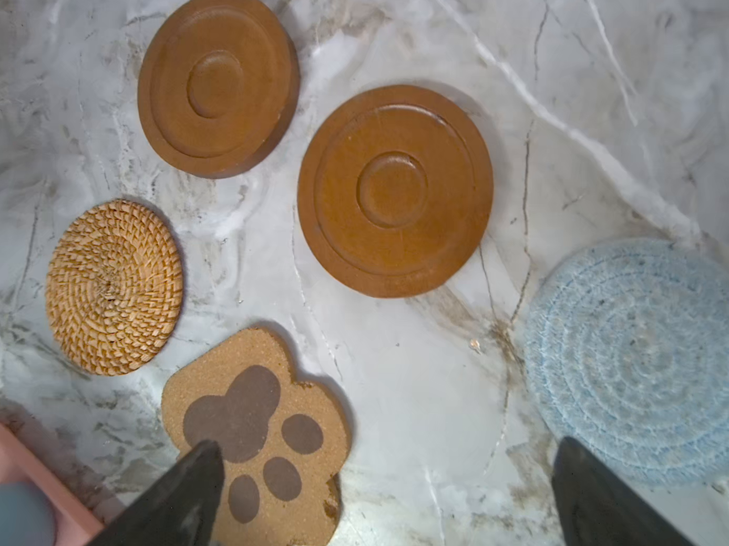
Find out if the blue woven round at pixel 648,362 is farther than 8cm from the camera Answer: Yes
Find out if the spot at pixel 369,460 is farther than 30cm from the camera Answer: No
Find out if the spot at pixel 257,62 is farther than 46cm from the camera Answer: No
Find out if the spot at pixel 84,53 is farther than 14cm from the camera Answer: Yes
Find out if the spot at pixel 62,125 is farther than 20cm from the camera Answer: Yes
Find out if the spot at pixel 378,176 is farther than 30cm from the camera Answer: No
